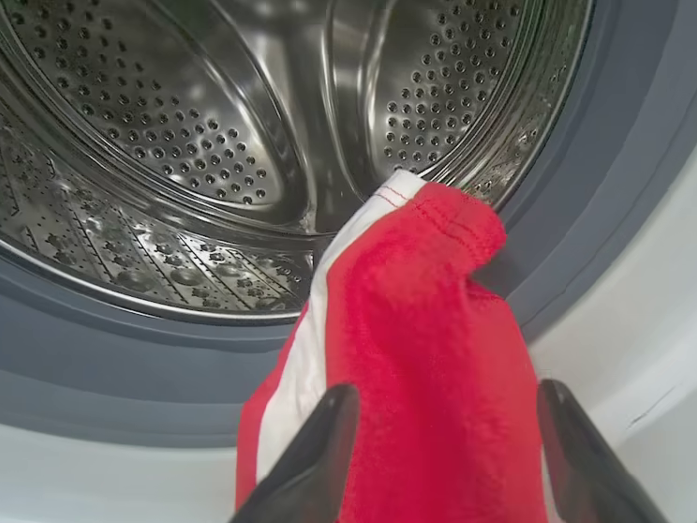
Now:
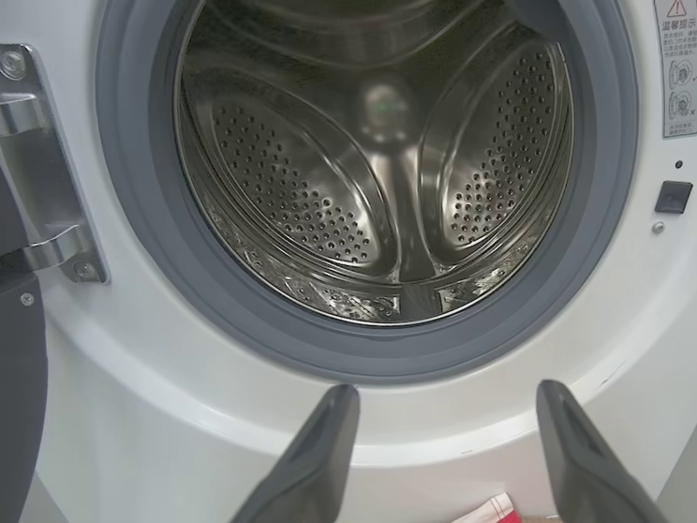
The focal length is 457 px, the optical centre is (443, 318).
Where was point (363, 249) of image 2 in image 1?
[259, 185]
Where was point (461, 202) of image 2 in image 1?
[396, 117]
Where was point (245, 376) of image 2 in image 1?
out of view
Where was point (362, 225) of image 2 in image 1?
[252, 149]
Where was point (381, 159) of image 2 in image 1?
[270, 44]
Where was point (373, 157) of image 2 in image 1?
[257, 42]
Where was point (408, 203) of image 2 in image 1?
[319, 116]
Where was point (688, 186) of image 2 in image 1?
out of view
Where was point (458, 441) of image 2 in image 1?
hidden
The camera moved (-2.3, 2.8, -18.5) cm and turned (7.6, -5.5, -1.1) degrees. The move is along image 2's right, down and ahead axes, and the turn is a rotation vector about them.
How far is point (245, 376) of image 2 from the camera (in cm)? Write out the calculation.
Match in image 1: out of view, so can't triangulate
Estimated depth ≈ 37.8 cm
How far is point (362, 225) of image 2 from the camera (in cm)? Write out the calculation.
Match in image 1: (252, 149)
Lens distortion: small
With the camera's turn undone = (252, 149) rotated by (-7.6, 5.5, 1.1) degrees = (310, 217)
Disparity in x = 310 - 362 = -52 px
Pixels from centre = 310 - 443 = -133 px
Depth = (focal length × move right - pixels from centre × move ahead) / disparity = (457 × (-2.3) - (-133) × (-18.5)) / (-52) = (-1051.1 - 2460.5) / (-52) = -3511.6 / (-52) = 67.5 cm
